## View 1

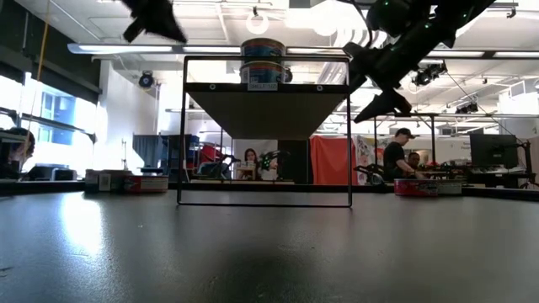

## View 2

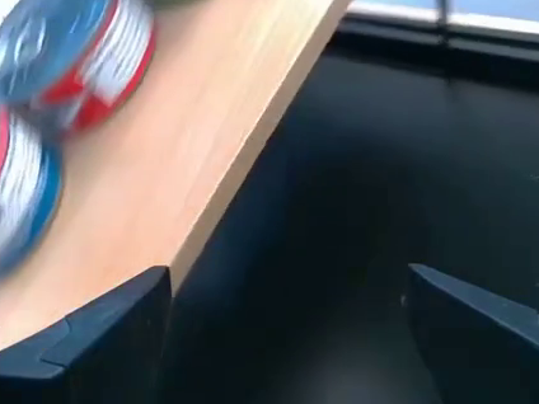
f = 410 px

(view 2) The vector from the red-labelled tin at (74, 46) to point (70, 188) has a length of 6.2 cm.
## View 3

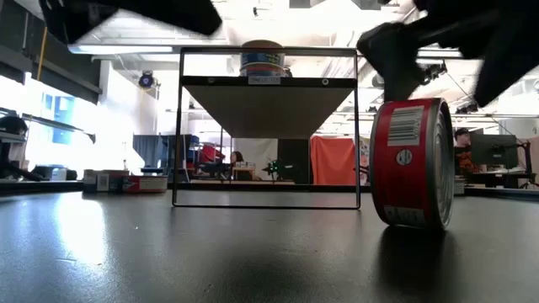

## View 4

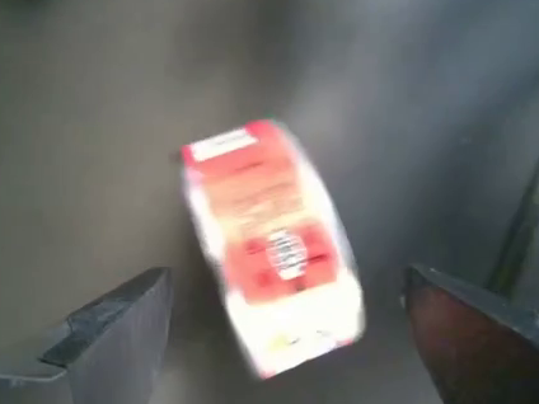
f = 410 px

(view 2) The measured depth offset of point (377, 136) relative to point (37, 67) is 12.2 cm.
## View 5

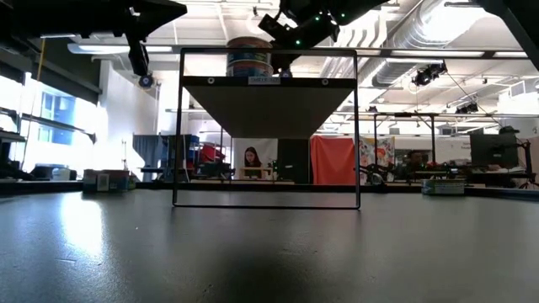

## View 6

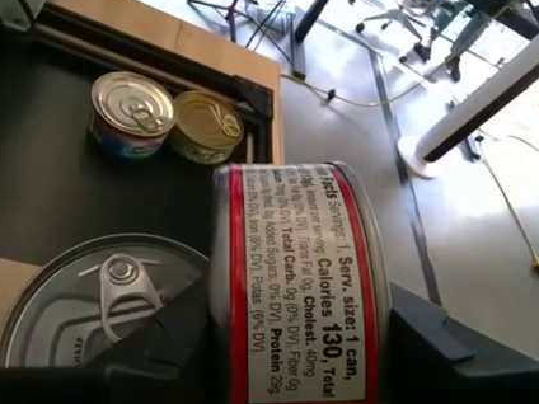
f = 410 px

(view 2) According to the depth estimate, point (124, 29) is 18.0 cm from the camera.
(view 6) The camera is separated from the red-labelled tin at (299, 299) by 7.6 cm.
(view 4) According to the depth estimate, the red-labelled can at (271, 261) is 9.8 cm from the camera.
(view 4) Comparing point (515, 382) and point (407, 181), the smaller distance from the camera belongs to point (515, 382).
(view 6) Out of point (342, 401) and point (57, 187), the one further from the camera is point (57, 187).
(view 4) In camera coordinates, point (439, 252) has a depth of 20.7 cm.
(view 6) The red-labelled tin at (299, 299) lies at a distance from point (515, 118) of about 396.7 cm.
